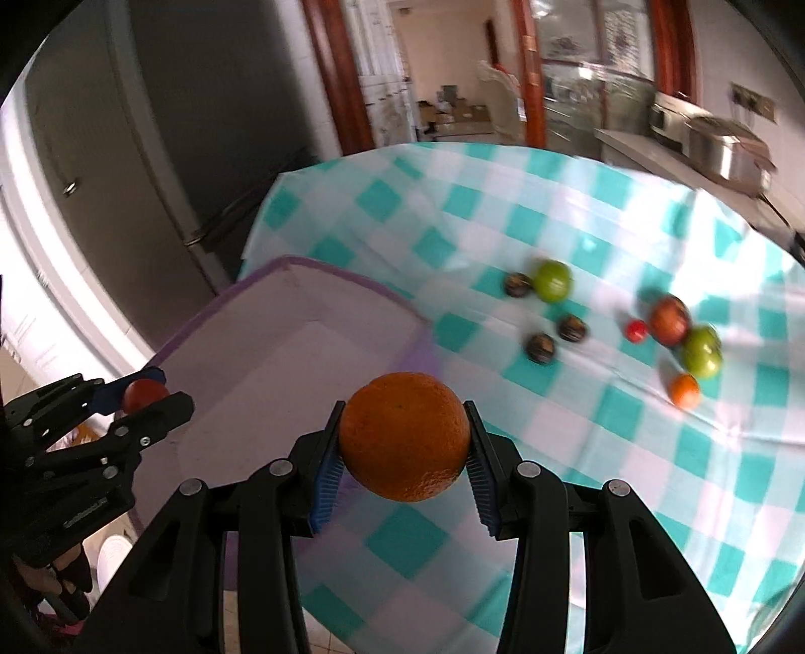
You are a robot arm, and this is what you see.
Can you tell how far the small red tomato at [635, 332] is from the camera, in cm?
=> Depth: 30.9 centimeters.
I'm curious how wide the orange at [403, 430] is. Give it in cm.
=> Around 4.2 centimeters across.
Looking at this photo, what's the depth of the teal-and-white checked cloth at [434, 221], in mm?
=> I'd estimate 462 millimeters.
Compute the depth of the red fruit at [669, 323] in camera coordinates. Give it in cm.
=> Approximately 28.0 centimeters.
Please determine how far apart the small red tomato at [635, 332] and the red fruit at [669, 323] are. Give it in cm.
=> I'd say 5.1 centimeters.
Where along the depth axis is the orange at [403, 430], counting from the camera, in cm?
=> It's 8.8 centimeters away.
